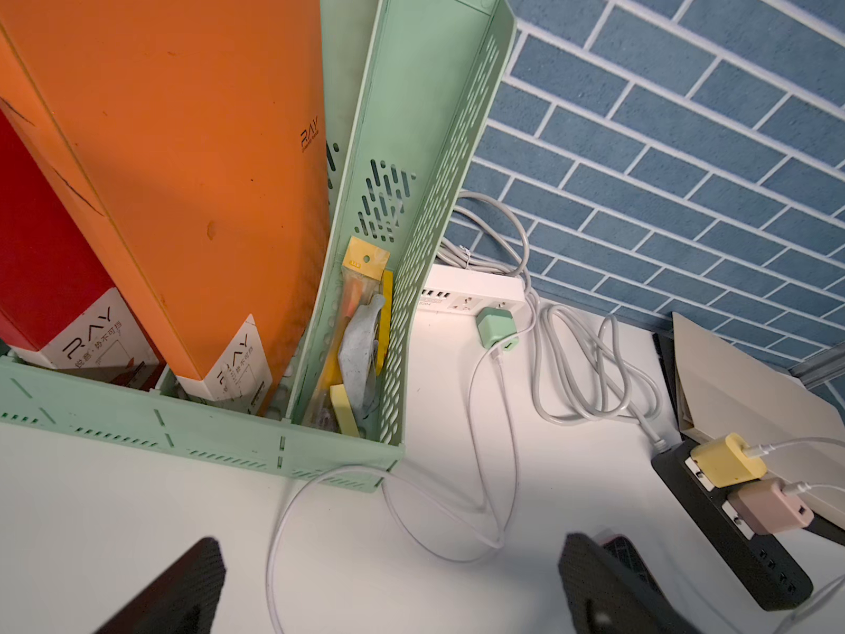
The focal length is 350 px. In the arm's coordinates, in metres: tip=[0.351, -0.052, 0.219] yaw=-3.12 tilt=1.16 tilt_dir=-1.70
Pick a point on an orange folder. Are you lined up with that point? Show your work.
Orange folder: pixel (162, 102)
Spot straight below the gripper: (300, 603)
Gap right in the image ≈ -0.108 m
Gap up in the image ≈ 0.151 m
Image right, in the arm's axes = (cos(yaw), sin(yaw)) = (cos(-3.12), sin(-3.12)) = (-1.000, -0.022)
Image up, in the arm's axes = (-sin(yaw), cos(yaw)) = (0.022, -1.000)
Move = gap right × image right + gap up × image up = -0.108 × (-1.000, -0.022) + 0.151 × (0.022, -1.000) = (0.111, -0.149) m
Goal = tip + move = (0.351, -0.052) + (0.111, -0.149) = (0.462, -0.201) m
Distance to move = √(0.111² + (-0.149)²) = 0.186 m
Lined up (within 0.02 m)? 0.186 ≥ 0.02, so no
